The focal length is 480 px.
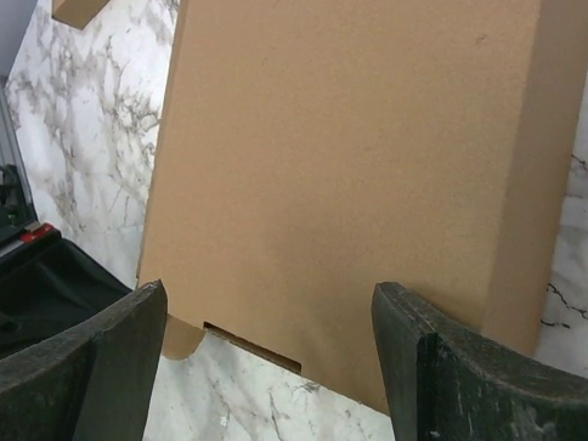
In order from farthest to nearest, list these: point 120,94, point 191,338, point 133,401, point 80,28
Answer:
point 80,28
point 120,94
point 191,338
point 133,401

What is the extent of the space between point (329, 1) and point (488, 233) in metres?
0.107

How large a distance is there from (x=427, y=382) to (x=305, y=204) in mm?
95

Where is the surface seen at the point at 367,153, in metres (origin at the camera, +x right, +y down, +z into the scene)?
(0.025, -0.023, 0.163)

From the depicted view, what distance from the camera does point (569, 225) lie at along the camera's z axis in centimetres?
17.7

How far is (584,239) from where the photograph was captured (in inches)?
6.80

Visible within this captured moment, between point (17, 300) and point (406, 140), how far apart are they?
0.225m

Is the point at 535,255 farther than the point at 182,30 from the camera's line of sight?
No

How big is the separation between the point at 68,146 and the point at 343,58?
41.6 cm

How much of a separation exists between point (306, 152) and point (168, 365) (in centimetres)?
22.0

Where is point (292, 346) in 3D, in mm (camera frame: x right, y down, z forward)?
(-1, 47, 176)

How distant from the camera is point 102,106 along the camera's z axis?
458 millimetres

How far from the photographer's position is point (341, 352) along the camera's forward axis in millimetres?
160

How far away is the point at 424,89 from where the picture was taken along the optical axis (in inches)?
5.94

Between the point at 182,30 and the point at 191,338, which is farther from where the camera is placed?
the point at 191,338

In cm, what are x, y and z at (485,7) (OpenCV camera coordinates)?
(5.6, -6.2, 14.0)

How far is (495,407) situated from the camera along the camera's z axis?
66mm

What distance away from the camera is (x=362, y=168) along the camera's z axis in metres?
0.163

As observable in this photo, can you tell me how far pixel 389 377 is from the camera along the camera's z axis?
133 mm

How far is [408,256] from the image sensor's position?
0.148 metres

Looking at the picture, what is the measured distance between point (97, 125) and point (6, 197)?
22.9 centimetres

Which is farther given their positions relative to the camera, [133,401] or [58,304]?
[58,304]

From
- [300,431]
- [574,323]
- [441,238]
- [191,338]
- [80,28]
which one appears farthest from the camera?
[80,28]
